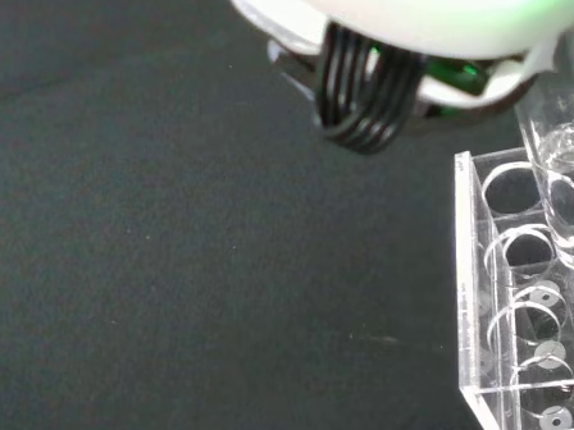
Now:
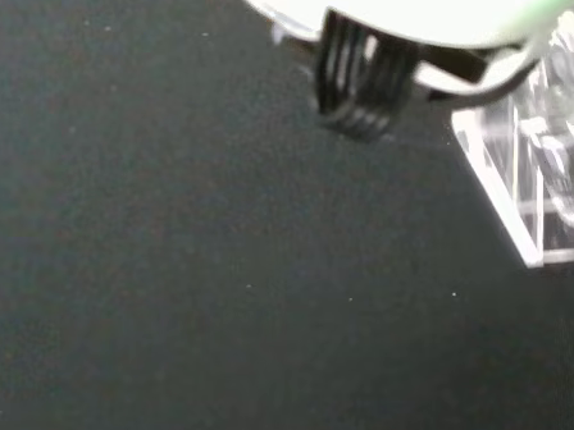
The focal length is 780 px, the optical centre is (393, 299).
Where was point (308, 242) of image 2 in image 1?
out of view
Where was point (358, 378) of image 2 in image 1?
out of view
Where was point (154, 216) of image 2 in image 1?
[184, 415]
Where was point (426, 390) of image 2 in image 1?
out of view
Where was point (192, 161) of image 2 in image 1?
[220, 368]
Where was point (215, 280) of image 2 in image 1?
out of view
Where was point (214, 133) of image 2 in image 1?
[240, 344]
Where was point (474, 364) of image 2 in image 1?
out of view
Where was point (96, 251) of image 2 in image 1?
out of view
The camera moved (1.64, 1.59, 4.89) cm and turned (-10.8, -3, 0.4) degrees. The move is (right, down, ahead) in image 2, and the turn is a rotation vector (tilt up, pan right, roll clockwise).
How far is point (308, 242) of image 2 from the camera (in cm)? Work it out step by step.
In image 1: out of view, so can't triangulate
Estimated depth: about 24.8 cm
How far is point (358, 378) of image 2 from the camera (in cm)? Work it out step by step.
In image 1: out of view, so can't triangulate
Estimated depth: about 22.8 cm
